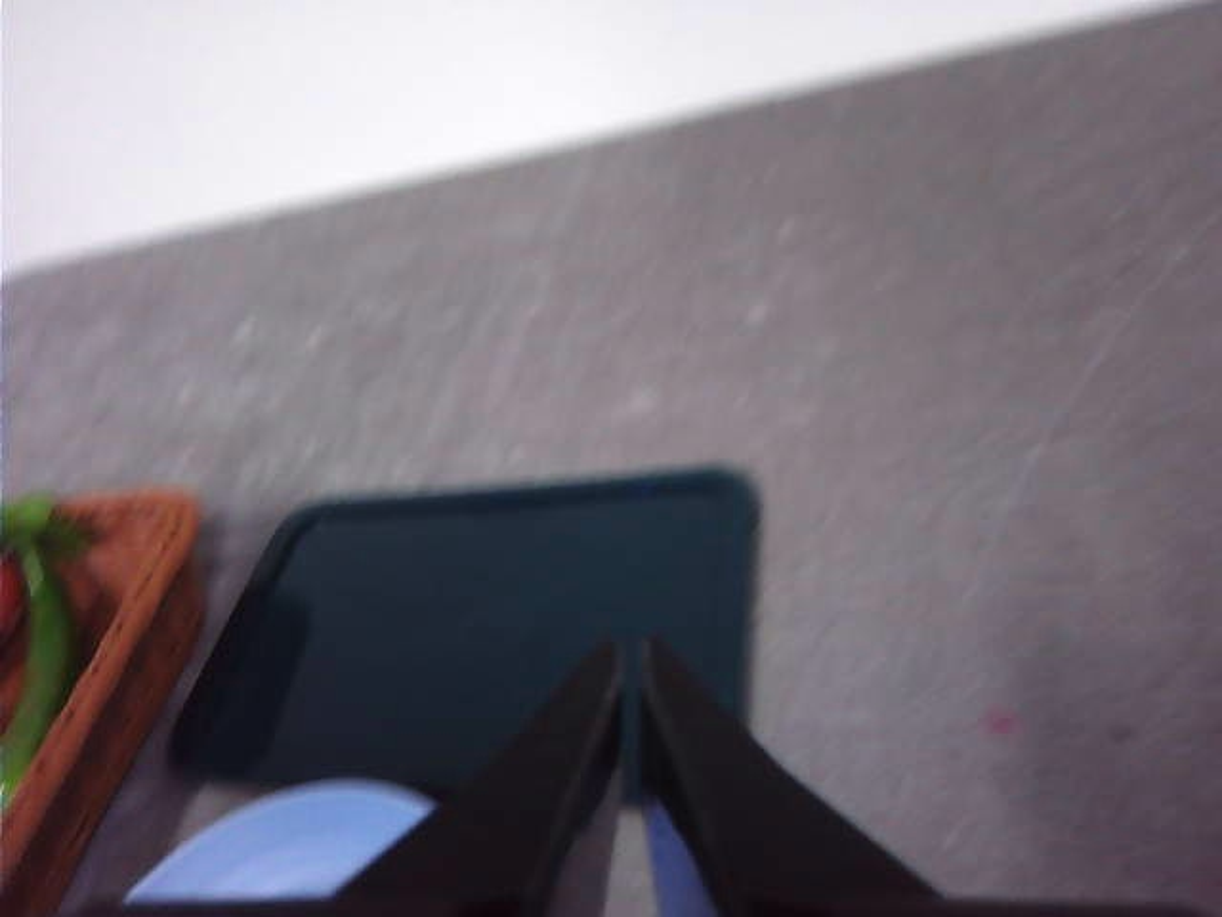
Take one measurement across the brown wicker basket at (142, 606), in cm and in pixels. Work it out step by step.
Physical size ≈ 17.6 cm
Edges: (73, 870), (144, 490)
Size in pixels = √((144 − 73)² + (870 − 490)²) = 387 px
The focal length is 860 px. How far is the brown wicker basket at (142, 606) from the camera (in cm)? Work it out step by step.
Depth = focal length × physical size / size in pixels = 860 × 17.6 / 387 = 39.1 cm
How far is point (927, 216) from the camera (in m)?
0.508
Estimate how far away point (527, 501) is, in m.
0.438
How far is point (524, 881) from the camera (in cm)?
6.7
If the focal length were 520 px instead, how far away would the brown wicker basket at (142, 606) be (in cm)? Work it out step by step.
Depth = focal length × physical size / size in pixels = 520 × 17.6 / 387 = 23.6 cm
